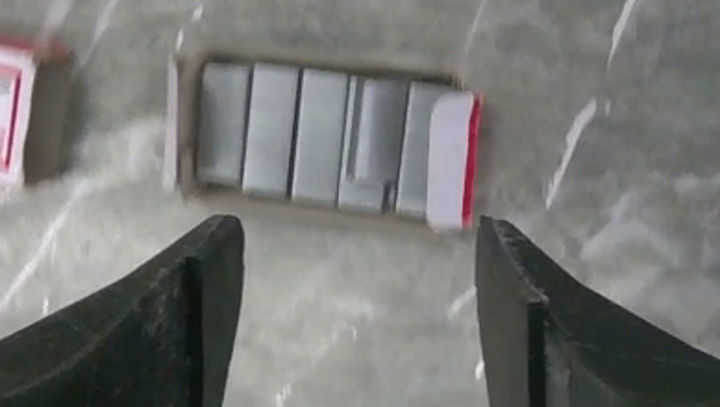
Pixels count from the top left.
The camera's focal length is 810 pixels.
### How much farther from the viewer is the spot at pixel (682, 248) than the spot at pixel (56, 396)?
~14.1 cm

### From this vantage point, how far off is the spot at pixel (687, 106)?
~20.6 cm

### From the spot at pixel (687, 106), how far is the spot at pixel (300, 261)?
~11.3 cm

